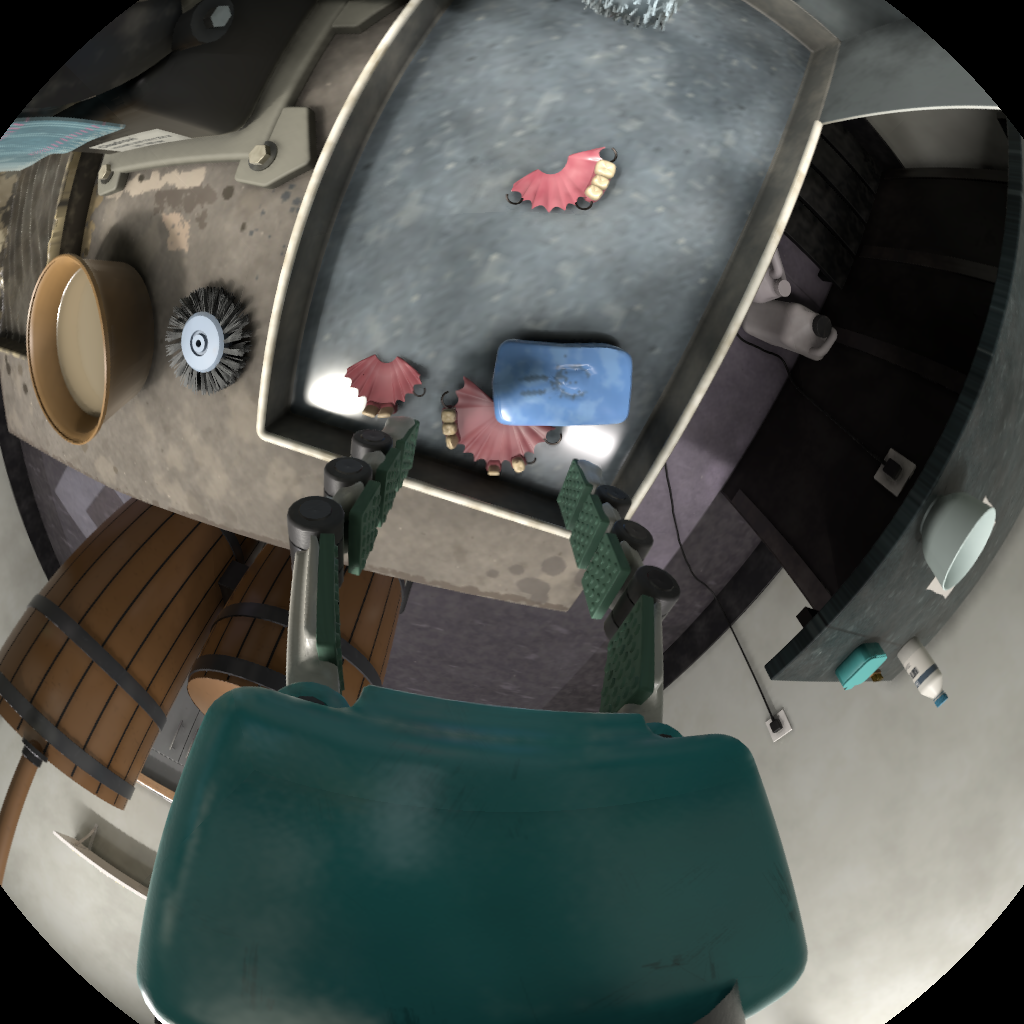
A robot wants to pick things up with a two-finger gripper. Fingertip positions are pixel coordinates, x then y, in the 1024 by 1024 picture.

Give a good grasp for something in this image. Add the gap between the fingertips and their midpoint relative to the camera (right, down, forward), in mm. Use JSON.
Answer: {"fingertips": [[200, 272], [223, 406]], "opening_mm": 82, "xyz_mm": [-169, -96, 150]}

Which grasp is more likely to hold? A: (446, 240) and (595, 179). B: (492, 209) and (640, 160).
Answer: B

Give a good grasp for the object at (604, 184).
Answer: [[523, 225], [624, 151]]

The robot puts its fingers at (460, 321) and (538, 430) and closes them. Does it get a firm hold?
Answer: No

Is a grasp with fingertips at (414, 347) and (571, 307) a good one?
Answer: No

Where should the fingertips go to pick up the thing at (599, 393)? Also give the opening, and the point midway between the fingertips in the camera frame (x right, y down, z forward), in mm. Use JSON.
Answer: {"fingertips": [[557, 435], [564, 318]], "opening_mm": 59, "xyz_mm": [23, -63, 173]}

